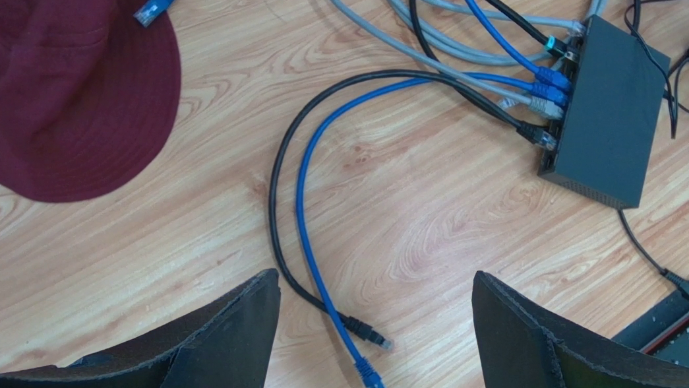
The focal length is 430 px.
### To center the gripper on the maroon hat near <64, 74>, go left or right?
left

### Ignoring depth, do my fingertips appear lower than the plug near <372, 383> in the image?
no

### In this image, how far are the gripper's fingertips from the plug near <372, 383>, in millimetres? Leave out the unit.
213

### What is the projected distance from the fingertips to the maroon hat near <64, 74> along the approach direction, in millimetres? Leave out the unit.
159

